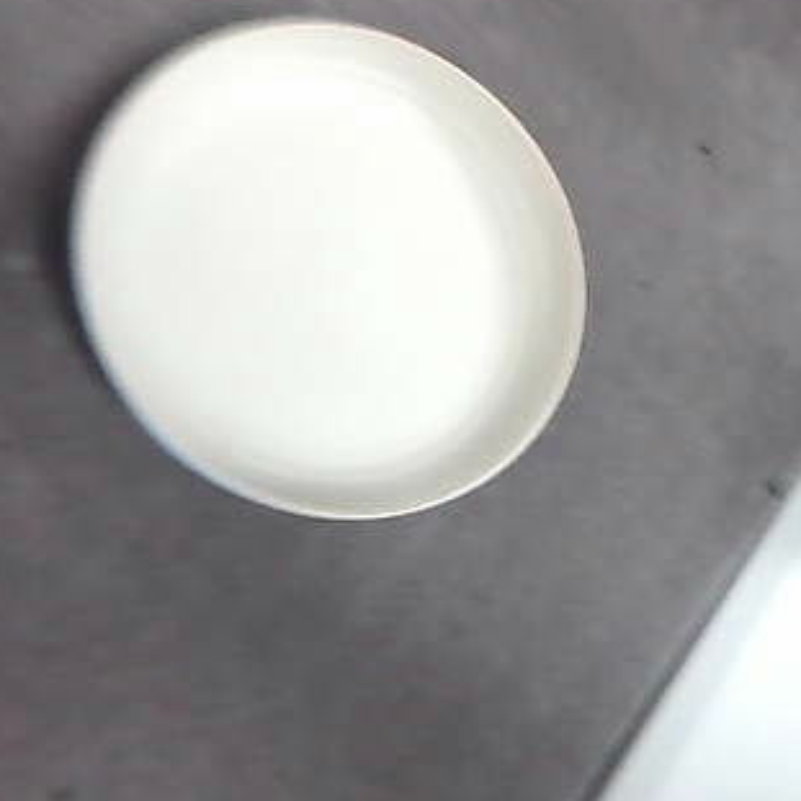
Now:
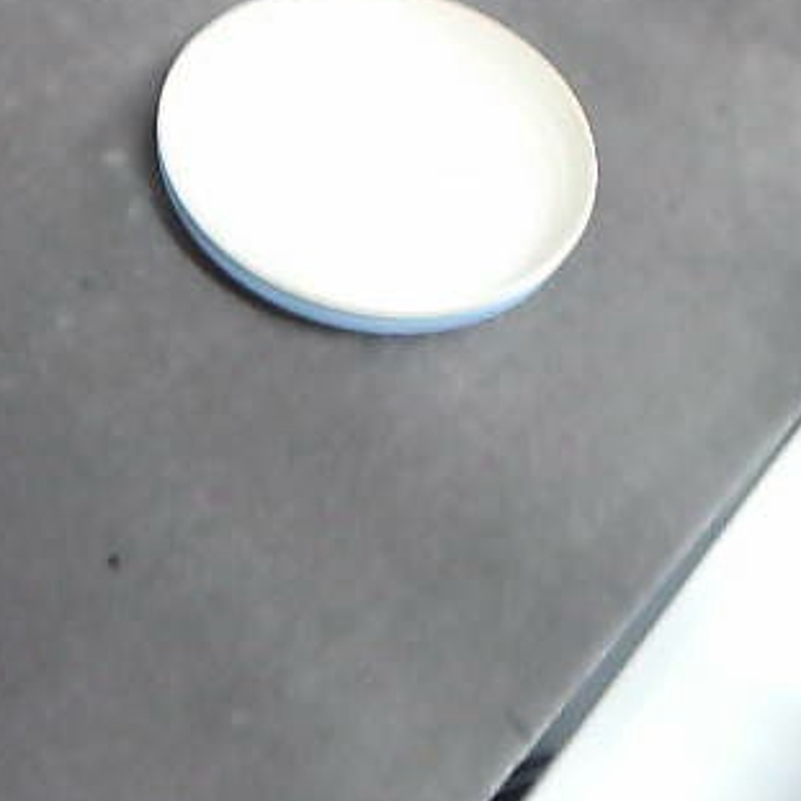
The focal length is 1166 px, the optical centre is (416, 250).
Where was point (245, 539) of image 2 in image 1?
[197, 757]
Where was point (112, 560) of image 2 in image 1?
[54, 798]
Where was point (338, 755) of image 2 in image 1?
out of view
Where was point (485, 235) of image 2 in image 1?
[452, 348]
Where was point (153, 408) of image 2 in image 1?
[87, 607]
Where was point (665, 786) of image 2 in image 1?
out of view
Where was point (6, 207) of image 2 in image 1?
out of view
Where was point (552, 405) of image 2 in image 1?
[515, 551]
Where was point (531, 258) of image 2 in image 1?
[502, 382]
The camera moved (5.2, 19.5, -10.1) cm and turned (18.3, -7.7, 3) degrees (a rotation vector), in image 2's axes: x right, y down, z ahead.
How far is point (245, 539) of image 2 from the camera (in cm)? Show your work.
Same point in image 1: (197, 757)
Lens distortion: small
Corrected for the turn = (197, 757) rotated by (-18.3, 7.7, -3) degrees = (370, 1288)
Shift in y = 1288 - 539 = 749 px
Pixels from centre = 1288 - 250 = 1038 px
Depth = (focal length · move down - pixels from centre · move ahead) / shift = (1166 · 19.5 - 1038 · (-10.1)) / 749 = (22737 - (-10483.8)) / 749 = 33220.8 / 749 = 44.4 cm
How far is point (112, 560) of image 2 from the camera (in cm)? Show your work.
Same point in image 1: (54, 798)
Lens distortion: small
Corrected for the turn = (54, 798) rotated by (-18.3, 7.7, -3) degrees = (201, 1342)
Shift in y = 1342 - 560 = 782 px
Pixels from centre = 1342 - 250 = 1092 px
Depth = (focal length · move down - pixels from centre · move ahead) / shift = (1166 · 19.5 - 1092 · (-10.1)) / 782 = (22737 - (-11029.2)) / 782 = 33766.2 / 782 = 43.2 cm
